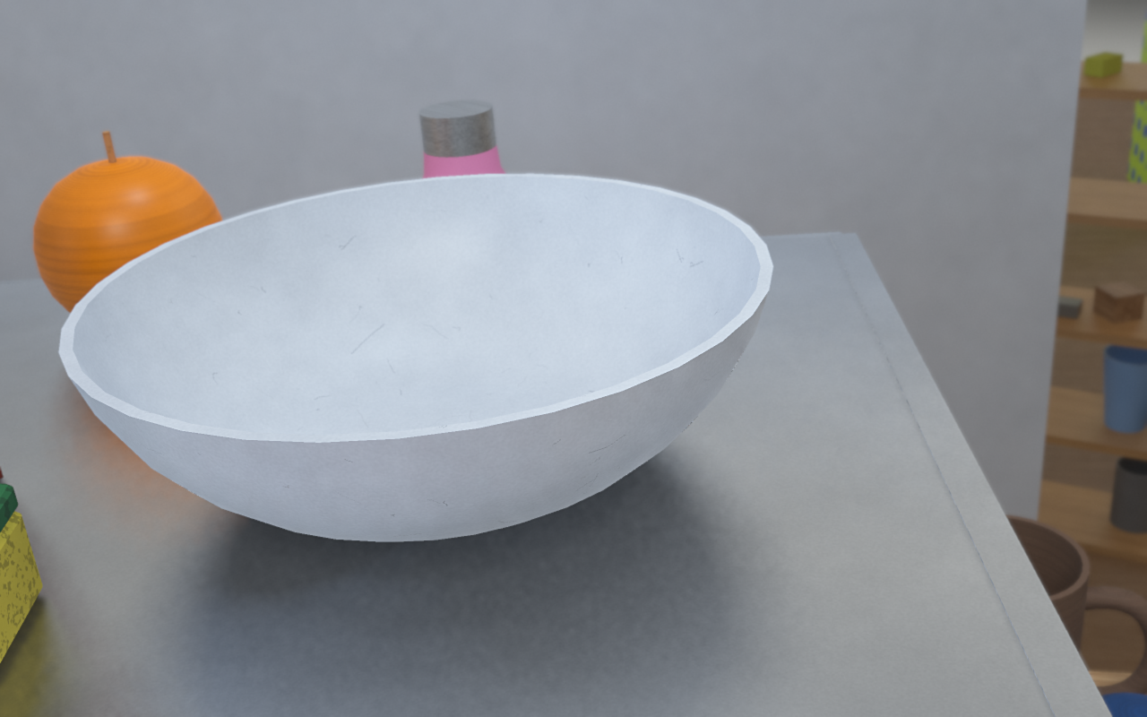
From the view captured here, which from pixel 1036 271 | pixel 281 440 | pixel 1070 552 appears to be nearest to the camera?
pixel 281 440

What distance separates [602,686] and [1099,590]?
0.395 meters

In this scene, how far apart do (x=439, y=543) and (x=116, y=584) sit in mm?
74

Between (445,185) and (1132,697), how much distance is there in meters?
0.361

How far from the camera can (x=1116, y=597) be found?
55.9cm

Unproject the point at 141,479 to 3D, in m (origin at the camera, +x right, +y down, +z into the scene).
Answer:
(-0.115, 0.032, 0.334)

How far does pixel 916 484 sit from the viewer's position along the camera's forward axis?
303mm

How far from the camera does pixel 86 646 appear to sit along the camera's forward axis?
0.268 metres

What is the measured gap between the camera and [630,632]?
0.259m

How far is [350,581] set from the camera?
0.283m

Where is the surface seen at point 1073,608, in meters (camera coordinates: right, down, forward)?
(0.218, 0.109, 0.549)

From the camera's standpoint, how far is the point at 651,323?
35.3cm

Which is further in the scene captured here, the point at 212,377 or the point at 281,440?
the point at 212,377

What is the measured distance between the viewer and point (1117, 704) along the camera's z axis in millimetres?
520

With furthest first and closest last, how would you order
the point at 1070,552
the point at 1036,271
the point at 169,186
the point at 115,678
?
1. the point at 1036,271
2. the point at 1070,552
3. the point at 169,186
4. the point at 115,678

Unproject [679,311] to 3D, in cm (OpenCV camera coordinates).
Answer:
(2.9, -1.3, 34.5)

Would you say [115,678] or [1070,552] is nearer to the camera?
[115,678]

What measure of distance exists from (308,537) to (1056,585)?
1.373 feet

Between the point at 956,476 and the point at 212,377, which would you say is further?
the point at 212,377

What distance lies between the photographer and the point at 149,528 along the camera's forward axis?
31.0cm

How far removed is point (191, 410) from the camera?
0.326m

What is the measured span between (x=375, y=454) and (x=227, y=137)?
2.635 ft

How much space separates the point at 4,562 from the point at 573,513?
0.126 m
